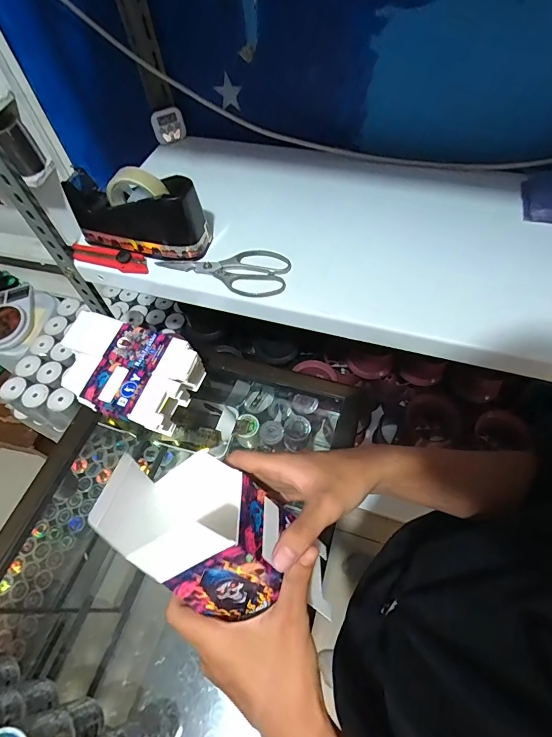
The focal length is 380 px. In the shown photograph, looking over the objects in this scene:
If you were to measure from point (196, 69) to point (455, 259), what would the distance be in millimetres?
607

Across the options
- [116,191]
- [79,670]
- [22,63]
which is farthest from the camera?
[79,670]

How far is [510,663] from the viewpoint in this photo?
0.794 feet

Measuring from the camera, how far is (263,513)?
319 millimetres

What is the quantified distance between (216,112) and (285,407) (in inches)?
23.50

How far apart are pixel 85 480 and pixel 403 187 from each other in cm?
109.2

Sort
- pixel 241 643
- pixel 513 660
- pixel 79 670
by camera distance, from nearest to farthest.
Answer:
pixel 513 660 < pixel 241 643 < pixel 79 670

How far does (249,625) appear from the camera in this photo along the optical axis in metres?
0.285

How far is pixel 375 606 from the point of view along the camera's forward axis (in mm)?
456

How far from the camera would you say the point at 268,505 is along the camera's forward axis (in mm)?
336

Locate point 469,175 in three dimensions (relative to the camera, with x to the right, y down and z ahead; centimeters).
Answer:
(33.7, -33.5, 65.1)

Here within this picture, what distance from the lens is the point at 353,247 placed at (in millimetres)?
800

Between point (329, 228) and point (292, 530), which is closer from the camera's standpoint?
point (292, 530)

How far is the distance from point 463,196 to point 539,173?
4.63 inches

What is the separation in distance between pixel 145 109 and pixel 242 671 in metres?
0.893

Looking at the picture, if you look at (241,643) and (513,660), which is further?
(241,643)

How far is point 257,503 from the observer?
1.048ft

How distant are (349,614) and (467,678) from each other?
0.257m

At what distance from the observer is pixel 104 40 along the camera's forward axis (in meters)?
0.657

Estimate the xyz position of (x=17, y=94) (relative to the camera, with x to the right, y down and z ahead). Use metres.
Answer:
(-0.567, -0.601, 0.824)

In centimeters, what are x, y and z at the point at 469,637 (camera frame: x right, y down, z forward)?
(14.9, 20.6, 28.7)

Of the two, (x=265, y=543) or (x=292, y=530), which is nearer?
(x=292, y=530)

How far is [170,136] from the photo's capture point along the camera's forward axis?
2.460 ft
